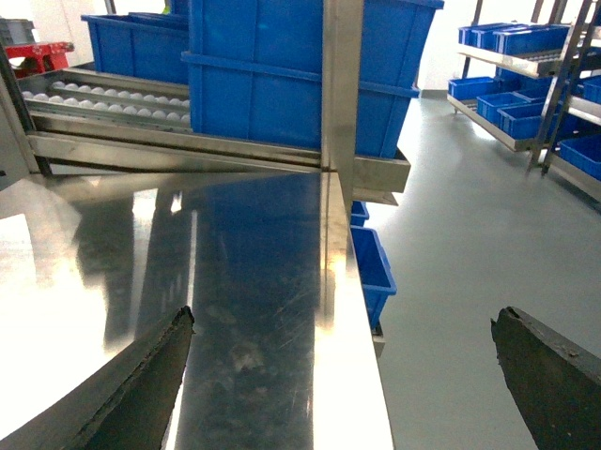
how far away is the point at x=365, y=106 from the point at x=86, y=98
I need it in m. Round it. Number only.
0.76
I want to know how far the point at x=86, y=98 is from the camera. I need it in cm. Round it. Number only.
101
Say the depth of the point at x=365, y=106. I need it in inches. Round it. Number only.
31
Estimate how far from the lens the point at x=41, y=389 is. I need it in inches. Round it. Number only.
13
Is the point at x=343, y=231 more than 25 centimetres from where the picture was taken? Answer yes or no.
yes
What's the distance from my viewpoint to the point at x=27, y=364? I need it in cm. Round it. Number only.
35
